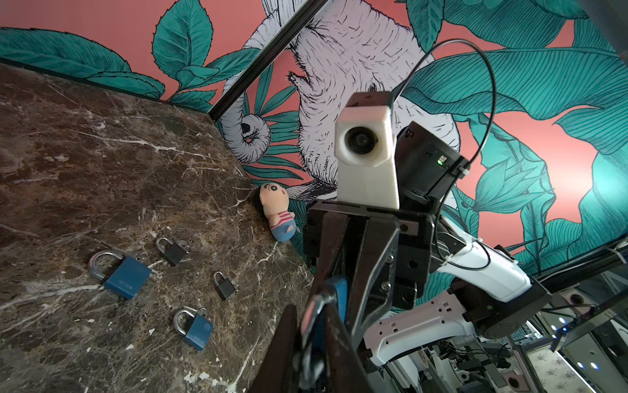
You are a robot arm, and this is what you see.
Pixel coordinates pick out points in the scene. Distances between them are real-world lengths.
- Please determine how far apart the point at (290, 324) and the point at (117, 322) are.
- 33.3 centimetres
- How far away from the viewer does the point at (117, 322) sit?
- 28.3 centimetres
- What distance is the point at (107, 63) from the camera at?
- 47.6 centimetres
